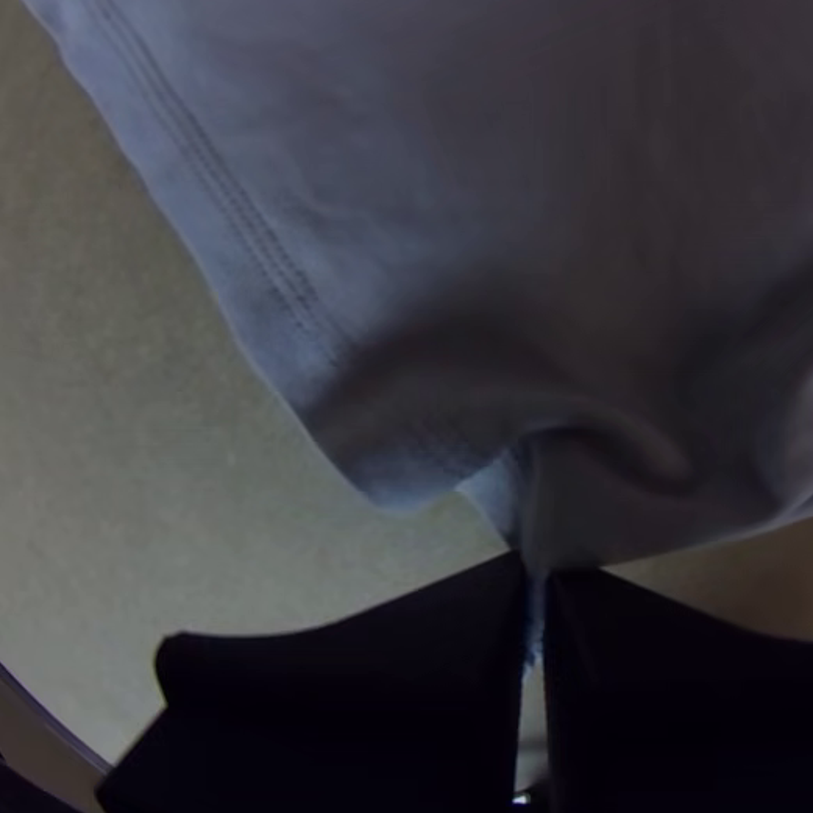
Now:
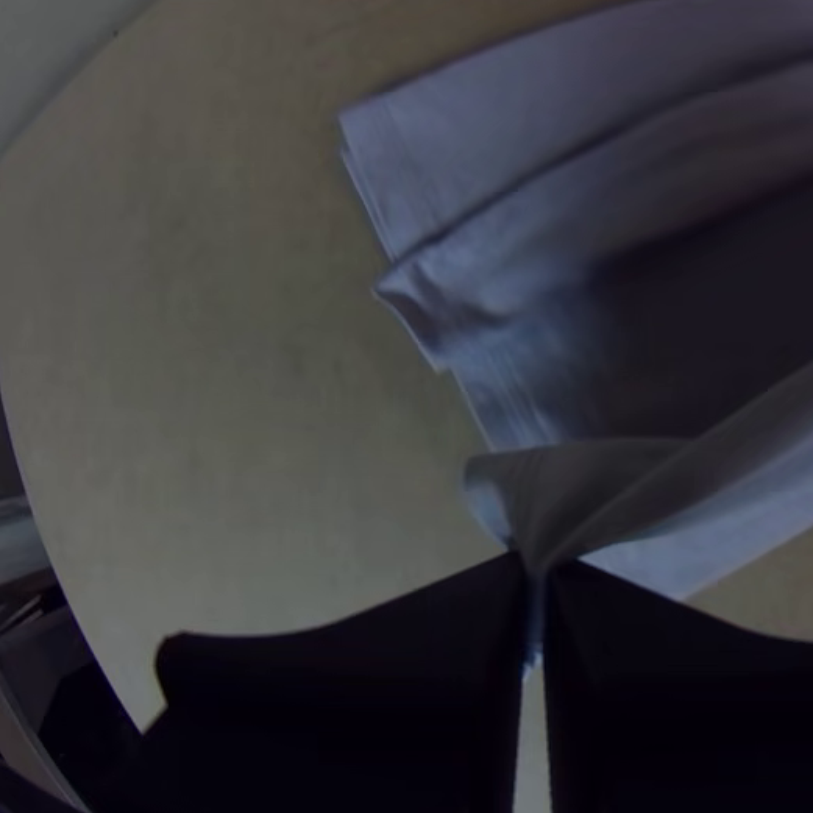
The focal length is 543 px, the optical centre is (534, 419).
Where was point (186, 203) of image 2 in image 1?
out of view
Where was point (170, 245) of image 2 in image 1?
out of view
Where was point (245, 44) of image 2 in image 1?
out of view
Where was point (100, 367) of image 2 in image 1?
out of view
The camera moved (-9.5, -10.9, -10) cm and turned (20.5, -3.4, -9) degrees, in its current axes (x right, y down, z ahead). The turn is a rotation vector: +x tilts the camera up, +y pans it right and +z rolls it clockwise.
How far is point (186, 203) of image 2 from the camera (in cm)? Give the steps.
Match in image 1: out of view, so can't triangulate
Depth ≈ 20.9 cm
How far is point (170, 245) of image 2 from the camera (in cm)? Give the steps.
Match in image 1: out of view, so can't triangulate
Depth ≈ 21.0 cm
